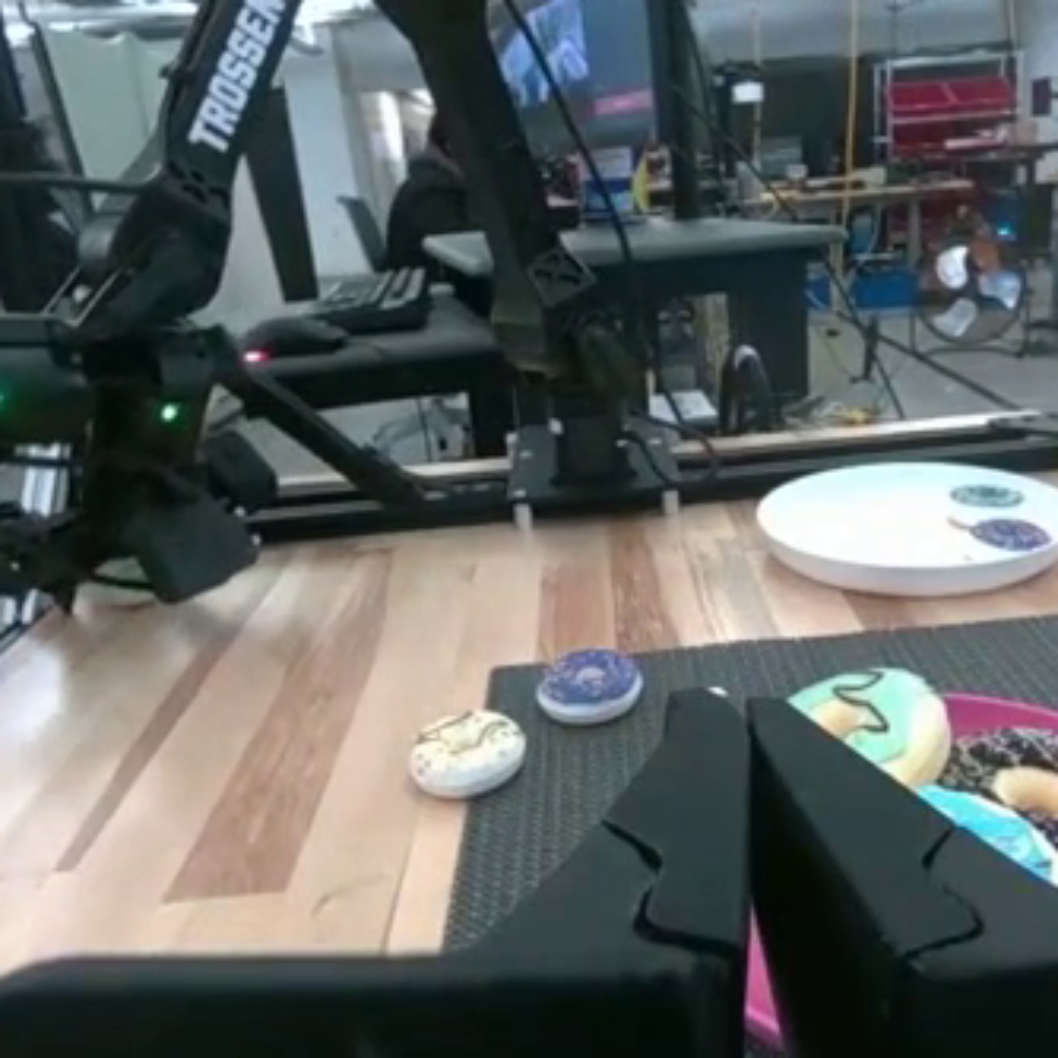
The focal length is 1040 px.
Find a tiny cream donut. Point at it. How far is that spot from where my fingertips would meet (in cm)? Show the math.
Where the fingertips would meet: pixel (745, 735), depth ≈ 10.9 cm
Tiny cream donut: pixel (467, 755), depth ≈ 42.8 cm
Ahead = object depth - fingertip depth = 42.8 - 10.9 = 31.9 cm
Right of the fingertips ≈ -8.4 cm
Down from the fingertips ≈ 6.3 cm
Total distance = √(ahead² + right² + down²) = √(31.9² + (-8.4)² + 6.3²) = 33.6 cm
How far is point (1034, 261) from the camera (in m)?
3.763
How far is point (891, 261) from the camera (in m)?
3.701
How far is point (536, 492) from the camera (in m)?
0.743
